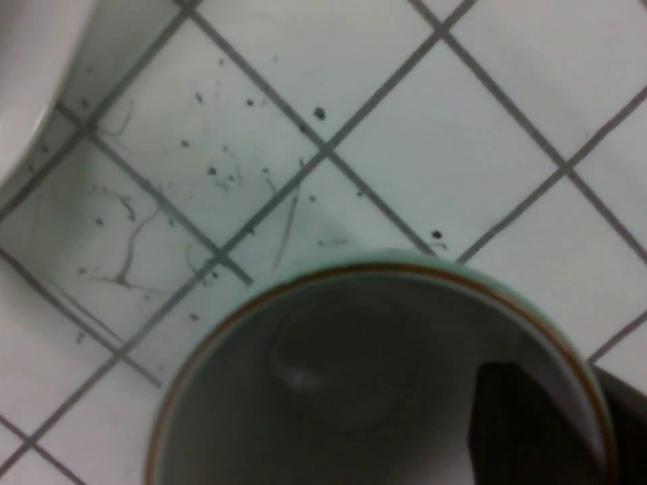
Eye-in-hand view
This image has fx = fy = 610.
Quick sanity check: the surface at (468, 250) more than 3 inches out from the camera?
yes
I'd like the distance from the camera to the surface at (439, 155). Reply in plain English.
Relative to the camera, the surface at (439, 155) sits at a depth of 16.3 centimeters.
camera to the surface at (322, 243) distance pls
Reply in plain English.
The estimated depth of the surface at (322, 243) from the camera is 16.6 centimeters.
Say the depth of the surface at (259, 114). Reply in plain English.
The estimated depth of the surface at (259, 114) from the camera is 15.8 centimeters.
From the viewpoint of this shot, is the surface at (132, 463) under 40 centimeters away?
yes
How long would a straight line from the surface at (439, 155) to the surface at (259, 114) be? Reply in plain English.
The direct distance between the surface at (439, 155) and the surface at (259, 114) works out to 4.8 centimeters.
